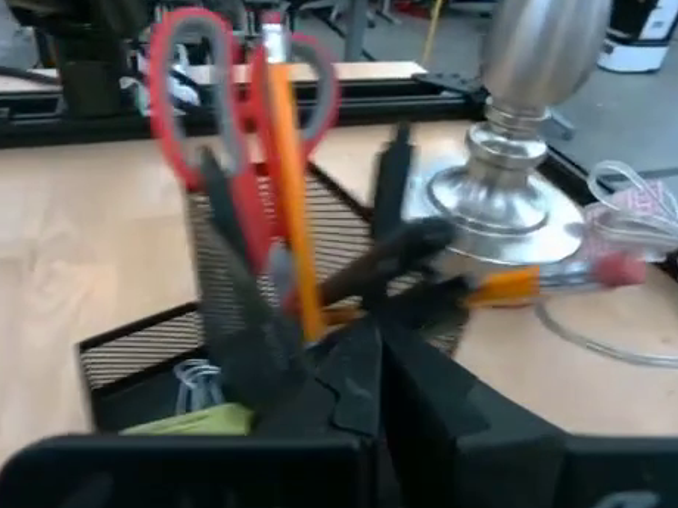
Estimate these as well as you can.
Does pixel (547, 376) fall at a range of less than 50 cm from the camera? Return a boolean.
True

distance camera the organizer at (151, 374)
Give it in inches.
9

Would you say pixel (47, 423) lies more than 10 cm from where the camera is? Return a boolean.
True

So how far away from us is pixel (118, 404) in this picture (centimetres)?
21

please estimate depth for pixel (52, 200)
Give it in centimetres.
32

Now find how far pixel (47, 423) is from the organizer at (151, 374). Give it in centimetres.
5

